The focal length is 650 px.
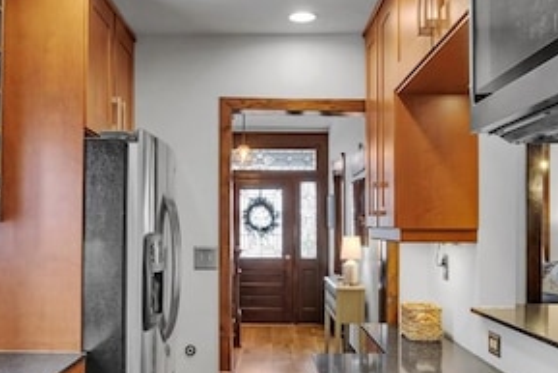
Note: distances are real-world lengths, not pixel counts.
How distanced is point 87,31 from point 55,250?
2.98 ft

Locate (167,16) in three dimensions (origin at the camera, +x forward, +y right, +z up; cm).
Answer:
(327, -56, 84)

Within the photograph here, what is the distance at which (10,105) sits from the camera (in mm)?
2655

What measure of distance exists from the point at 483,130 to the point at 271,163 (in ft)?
24.8

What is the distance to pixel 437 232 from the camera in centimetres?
260

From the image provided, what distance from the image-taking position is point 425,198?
2.63 m

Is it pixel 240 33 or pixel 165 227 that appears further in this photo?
pixel 240 33

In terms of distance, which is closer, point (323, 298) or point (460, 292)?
point (460, 292)

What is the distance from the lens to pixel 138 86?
11.7ft

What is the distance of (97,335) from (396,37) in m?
1.70

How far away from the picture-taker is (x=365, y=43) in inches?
140

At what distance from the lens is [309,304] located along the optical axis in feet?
28.8

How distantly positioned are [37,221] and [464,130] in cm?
178

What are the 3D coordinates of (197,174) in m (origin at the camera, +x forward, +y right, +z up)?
(3.54, -0.45, 0.06)

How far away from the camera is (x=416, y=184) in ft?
8.65

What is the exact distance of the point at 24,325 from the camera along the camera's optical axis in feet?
8.48

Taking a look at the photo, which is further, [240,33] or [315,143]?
[315,143]

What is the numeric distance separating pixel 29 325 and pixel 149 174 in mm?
791

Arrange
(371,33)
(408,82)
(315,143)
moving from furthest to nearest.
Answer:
(315,143), (371,33), (408,82)

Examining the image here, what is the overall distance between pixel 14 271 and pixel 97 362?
0.51 metres

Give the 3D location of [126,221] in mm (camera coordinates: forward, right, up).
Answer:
(2604, -623, -144)

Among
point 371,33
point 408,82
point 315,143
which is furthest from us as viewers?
point 315,143

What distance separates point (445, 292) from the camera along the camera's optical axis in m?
3.01
